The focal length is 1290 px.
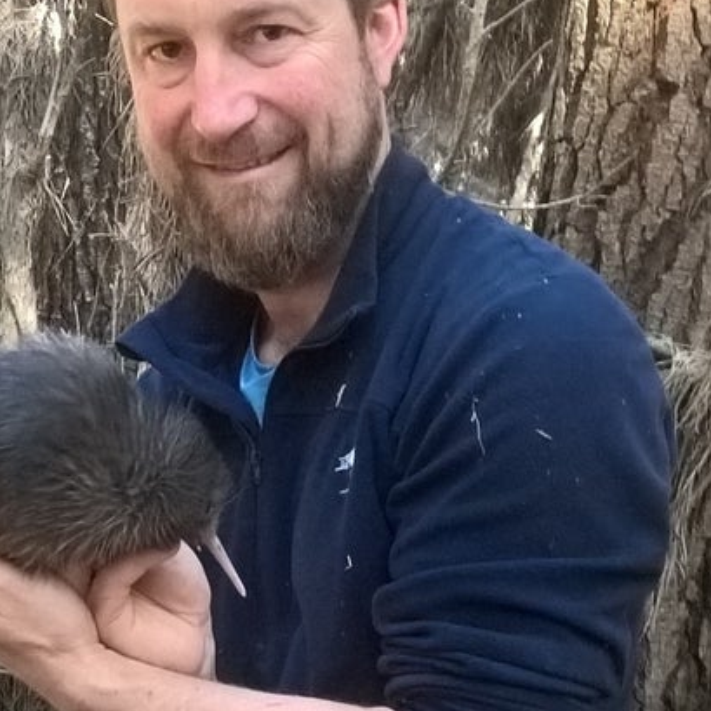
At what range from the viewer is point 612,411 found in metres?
1.30

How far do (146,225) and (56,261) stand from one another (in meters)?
0.46

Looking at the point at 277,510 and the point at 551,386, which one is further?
the point at 277,510

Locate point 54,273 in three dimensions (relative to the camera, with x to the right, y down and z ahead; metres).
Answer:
(-0.77, -0.21, 3.32)

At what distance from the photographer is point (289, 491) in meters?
1.56

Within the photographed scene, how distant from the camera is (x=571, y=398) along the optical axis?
1.29 metres

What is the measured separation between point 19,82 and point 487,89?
1.11m

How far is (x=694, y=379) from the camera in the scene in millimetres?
1969

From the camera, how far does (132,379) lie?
167 cm

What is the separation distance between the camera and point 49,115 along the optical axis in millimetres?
2978

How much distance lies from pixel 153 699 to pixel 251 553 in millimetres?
278

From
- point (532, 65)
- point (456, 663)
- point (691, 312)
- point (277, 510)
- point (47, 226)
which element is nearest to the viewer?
point (456, 663)

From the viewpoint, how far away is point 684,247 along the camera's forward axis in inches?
80.6

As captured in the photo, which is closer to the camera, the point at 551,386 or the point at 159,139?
the point at 551,386

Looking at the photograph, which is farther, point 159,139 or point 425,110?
point 425,110

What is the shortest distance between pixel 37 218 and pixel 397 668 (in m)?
2.17

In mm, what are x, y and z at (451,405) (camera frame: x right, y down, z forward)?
(98, 52, 1330)

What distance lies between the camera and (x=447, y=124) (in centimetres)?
284

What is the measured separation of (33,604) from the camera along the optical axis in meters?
1.42

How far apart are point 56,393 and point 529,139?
1.51m

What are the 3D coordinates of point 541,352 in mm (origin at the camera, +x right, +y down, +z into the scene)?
(188, -4, 1308)

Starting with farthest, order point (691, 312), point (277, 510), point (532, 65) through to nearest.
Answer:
point (532, 65) > point (691, 312) > point (277, 510)

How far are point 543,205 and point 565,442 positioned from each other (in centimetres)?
95
